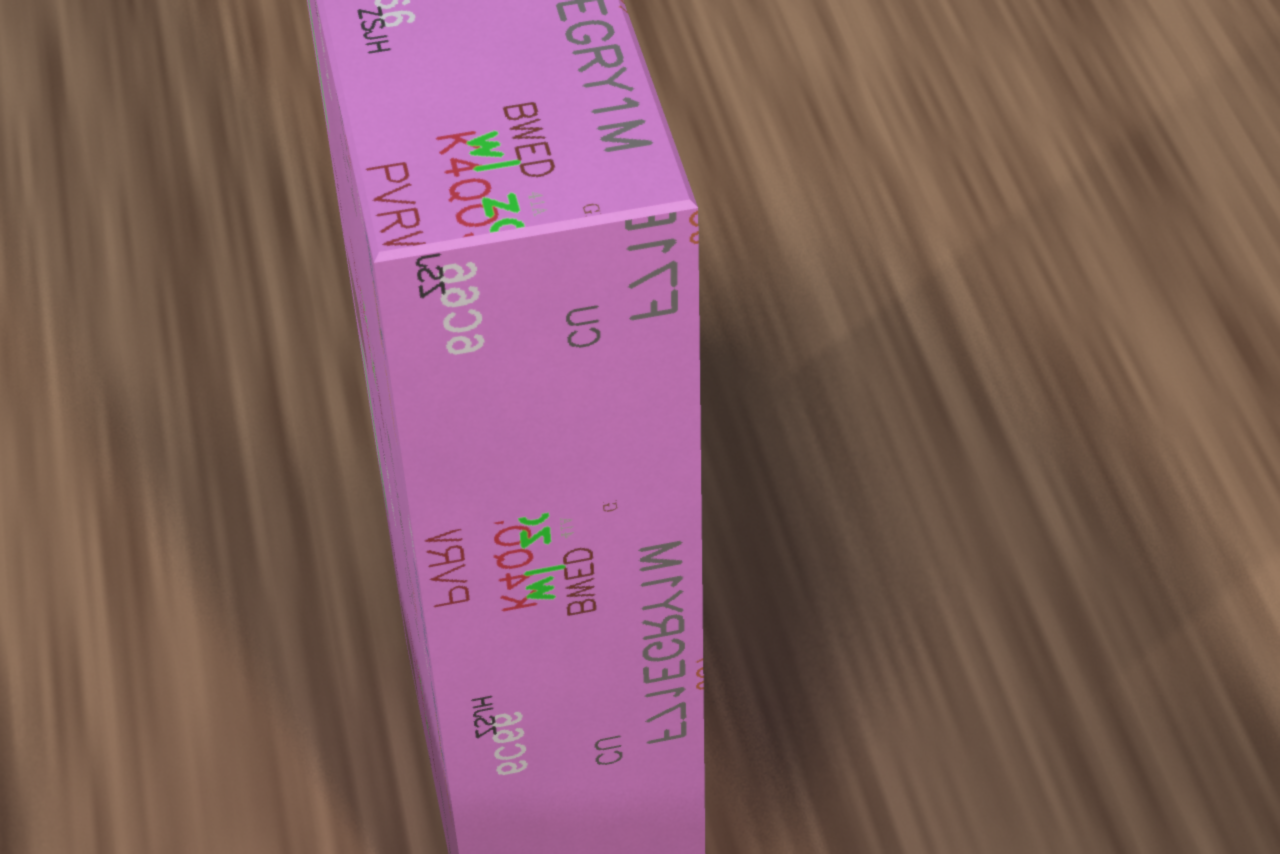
### What's the range from the camera to the spot at pixel (663, 402) in inches? Just the number.
12.2

### What's the range from the camera to the spot at pixel (489, 451) in inches? Just the number.
12.1

### What's the range from the camera to the spot at pixel (571, 699) in inches? Just the number.
13.8

### What's the range from the camera to the spot at pixel (1063, 687) in inches? Just the number.
18.1

